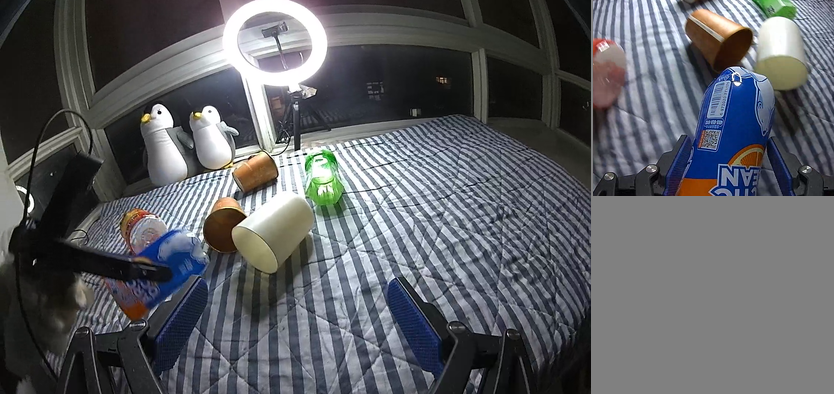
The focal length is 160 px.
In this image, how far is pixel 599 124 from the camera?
176 millimetres

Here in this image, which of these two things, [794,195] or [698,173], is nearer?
[794,195]

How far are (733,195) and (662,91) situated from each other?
16.4 cm

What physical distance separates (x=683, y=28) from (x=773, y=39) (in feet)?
0.528

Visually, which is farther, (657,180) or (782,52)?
(782,52)

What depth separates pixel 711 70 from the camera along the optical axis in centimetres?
22.6

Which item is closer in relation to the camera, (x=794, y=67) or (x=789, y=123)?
(x=794, y=67)

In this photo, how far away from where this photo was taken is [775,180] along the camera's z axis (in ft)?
0.558

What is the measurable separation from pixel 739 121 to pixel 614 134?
0.173 meters

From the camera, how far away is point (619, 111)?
0.188m

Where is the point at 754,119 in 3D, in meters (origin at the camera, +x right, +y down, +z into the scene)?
(0.027, 0.015, 0.101)

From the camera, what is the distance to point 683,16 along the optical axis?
0.271 meters

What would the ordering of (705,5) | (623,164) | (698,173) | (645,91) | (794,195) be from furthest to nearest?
1. (705,5)
2. (645,91)
3. (623,164)
4. (698,173)
5. (794,195)

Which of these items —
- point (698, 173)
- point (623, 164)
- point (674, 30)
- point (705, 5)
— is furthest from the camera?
point (705, 5)

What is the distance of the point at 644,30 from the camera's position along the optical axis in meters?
0.248

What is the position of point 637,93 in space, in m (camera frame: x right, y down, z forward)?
(-0.108, -0.006, 0.201)

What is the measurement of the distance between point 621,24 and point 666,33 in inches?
4.46

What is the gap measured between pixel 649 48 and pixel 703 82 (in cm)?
11.3

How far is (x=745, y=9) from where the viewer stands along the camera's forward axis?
299mm

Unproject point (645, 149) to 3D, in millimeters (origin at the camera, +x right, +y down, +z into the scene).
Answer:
(-86, 63, 172)

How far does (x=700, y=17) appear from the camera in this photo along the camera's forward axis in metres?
0.198

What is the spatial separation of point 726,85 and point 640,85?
0.147m

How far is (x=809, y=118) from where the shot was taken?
0.209 meters
